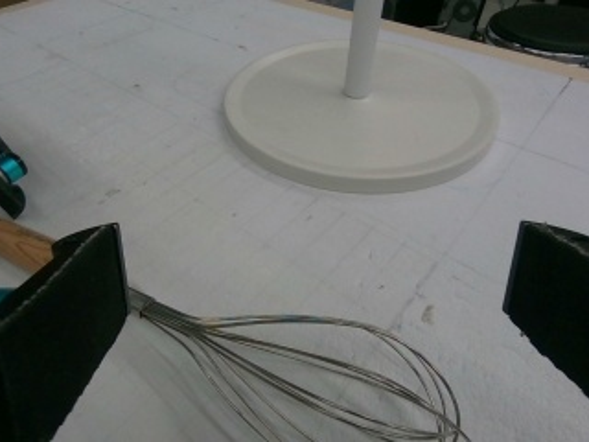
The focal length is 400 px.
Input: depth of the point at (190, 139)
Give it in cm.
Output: 29.5 centimetres.
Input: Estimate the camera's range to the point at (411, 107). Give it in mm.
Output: 301 millimetres.
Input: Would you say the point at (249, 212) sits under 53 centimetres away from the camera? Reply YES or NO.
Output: YES.
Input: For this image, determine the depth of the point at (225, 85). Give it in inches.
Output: 13.9 inches.
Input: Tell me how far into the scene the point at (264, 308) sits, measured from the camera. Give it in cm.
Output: 19.4 centimetres.
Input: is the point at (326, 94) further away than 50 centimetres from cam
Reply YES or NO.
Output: NO.
